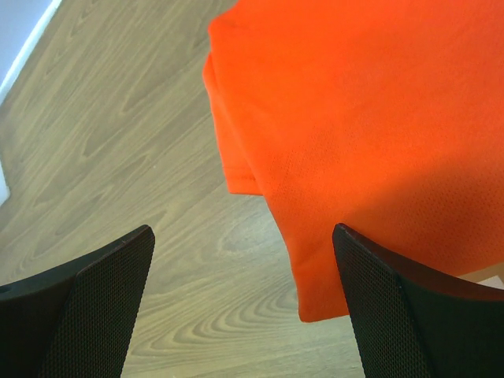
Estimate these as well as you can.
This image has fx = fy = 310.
Tell me which way, left or right, the TCP should go for the orange cloth near column 357, row 109. Reply in plain English.
Right, that's it.
How far in front of the end effector tip, along its axis, is the orange cloth near column 357, row 109 (centimetres)? Reply in plain English.
Still 5.0 cm.
